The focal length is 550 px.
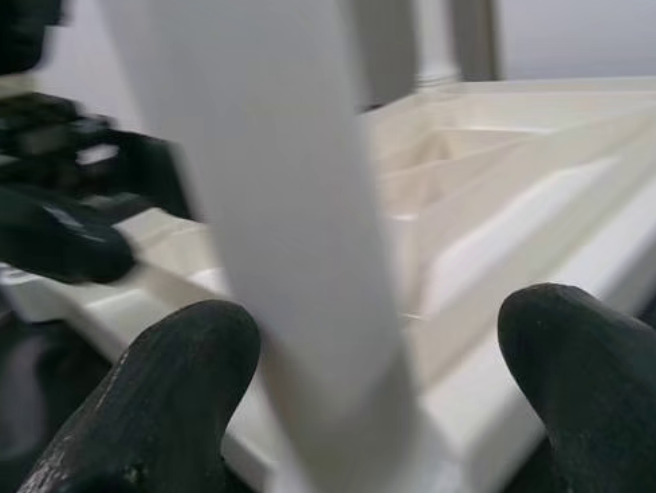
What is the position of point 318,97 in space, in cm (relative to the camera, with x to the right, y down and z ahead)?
(-0.1, -2.3, 8.6)

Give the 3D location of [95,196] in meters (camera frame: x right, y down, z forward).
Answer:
(-0.097, -0.021, 0.229)

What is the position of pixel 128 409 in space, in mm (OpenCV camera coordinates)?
(-23, 19, 63)

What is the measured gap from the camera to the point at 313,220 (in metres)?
0.09

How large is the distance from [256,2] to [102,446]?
62 mm

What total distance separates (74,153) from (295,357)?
158 mm

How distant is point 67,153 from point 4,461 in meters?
0.16

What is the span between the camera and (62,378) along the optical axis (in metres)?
0.32

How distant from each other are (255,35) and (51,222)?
97mm

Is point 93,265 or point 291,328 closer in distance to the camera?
point 291,328

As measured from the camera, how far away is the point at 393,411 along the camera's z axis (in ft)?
0.33

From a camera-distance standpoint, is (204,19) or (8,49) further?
(8,49)

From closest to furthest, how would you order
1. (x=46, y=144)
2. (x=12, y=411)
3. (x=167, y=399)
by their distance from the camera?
(x=167, y=399)
(x=46, y=144)
(x=12, y=411)

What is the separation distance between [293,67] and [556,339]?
5.8 cm

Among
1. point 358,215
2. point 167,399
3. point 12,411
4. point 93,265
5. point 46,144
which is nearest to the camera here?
point 167,399

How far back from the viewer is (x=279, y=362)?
0.317 feet

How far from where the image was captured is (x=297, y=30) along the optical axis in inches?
3.22

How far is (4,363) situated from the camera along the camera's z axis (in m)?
0.35

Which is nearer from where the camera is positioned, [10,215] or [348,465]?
[348,465]

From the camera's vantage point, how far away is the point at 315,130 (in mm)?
87

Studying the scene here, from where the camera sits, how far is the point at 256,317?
0.316 ft

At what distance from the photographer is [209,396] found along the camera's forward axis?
0.250 feet

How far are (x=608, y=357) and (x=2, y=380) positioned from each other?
14.14 inches
